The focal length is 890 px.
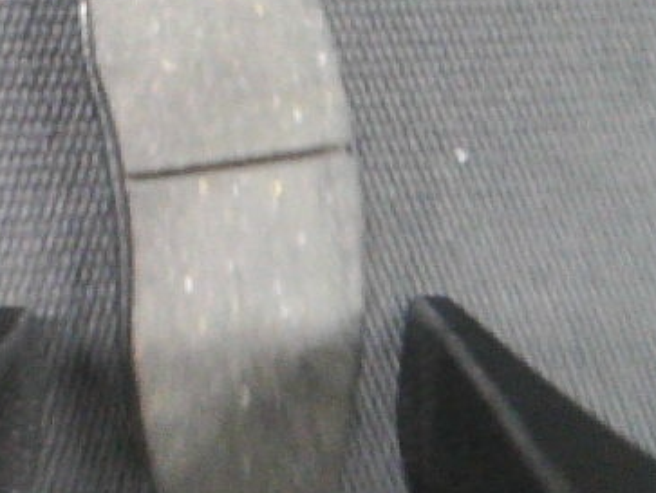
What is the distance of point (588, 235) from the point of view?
0.557ft

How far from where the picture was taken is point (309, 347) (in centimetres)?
14.5

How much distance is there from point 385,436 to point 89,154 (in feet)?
0.232

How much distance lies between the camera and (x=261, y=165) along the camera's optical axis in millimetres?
141

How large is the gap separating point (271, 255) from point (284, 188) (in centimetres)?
1.1

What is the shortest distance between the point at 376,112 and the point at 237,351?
0.049m

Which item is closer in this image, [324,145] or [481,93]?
[324,145]

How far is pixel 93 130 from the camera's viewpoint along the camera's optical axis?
0.146 metres

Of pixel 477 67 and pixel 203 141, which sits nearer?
pixel 203 141

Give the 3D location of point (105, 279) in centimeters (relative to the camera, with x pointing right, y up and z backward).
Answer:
(-3.7, -0.6, -14.8)

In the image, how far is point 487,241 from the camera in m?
0.165

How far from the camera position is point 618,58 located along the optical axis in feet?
0.554

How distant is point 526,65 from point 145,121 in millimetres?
72

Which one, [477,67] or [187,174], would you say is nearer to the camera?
[187,174]

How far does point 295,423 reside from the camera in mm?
144

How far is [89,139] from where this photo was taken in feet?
0.478

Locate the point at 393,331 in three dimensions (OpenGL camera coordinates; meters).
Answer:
(0.011, -0.015, -0.162)

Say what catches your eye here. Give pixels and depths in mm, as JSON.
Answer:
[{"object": "belt", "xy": [606, 17], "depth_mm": 168}]
